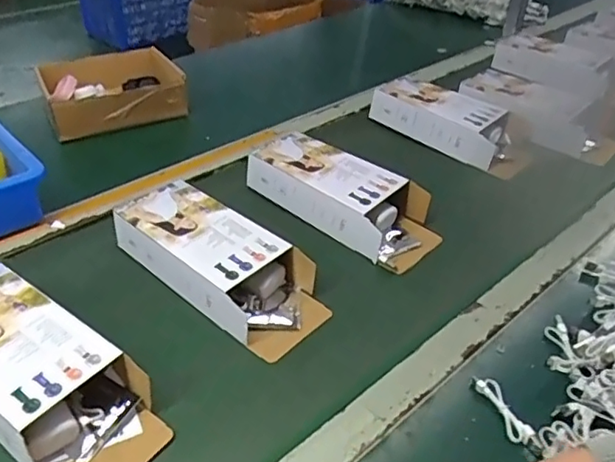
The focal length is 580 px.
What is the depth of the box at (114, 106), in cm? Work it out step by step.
Endpoints: (48, 104), (186, 75)
Real size ≈ 23.8 cm
Size in the image = √((186 - 48)² + (104 - 75)²) = 141 px
Distance = focal length · real size / size in the image = 580 · 23.8 / 141 = 97.9 cm
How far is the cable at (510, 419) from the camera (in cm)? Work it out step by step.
Endpoints: (476, 377), (536, 454)
Real size ≈ 8.4 cm
Size in the image = √((536 - 476)² + (454 - 377)²) = 98 px
Distance = focal length · real size / size in the image = 580 · 8.4 / 98 = 49.7 cm
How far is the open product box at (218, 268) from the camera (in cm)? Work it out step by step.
Endpoints: (142, 195), (313, 331)
Real size ≈ 23.8 cm
Size in the image = √((313 - 142)² + (331 - 195)²) = 218 px
Distance = focal length · real size / size in the image = 580 · 23.8 / 218 = 63.3 cm
